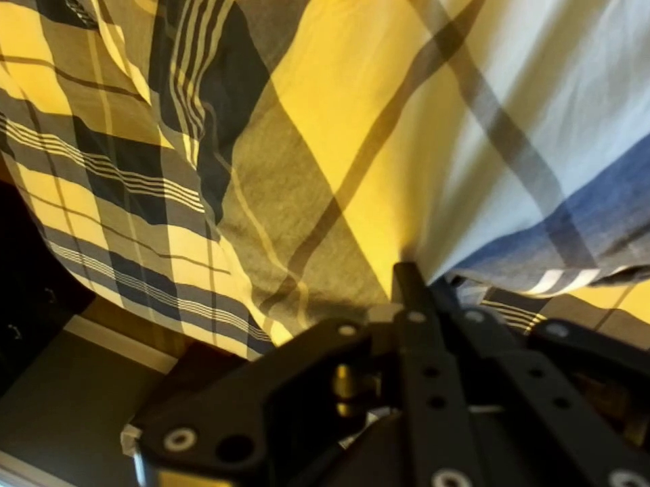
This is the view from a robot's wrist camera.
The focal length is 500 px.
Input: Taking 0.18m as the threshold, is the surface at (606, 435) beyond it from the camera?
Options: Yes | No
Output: No
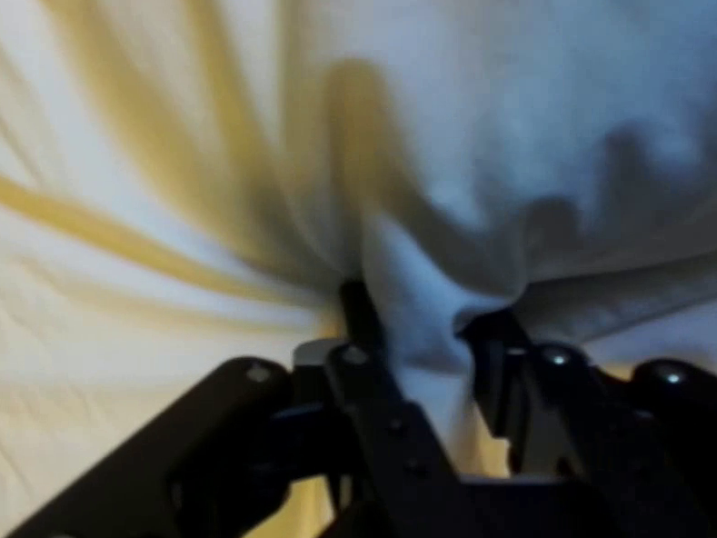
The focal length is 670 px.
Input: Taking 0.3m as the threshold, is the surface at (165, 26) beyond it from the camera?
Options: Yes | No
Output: No
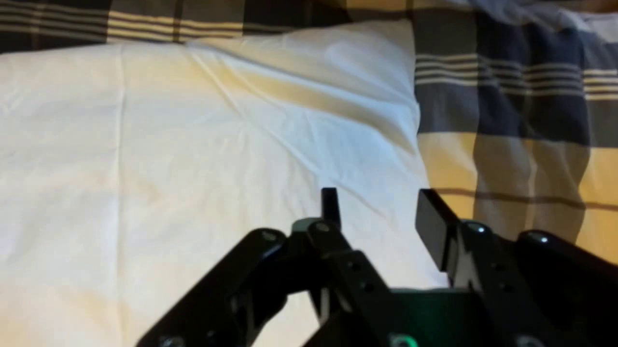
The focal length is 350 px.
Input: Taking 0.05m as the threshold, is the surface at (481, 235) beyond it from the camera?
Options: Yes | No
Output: Yes
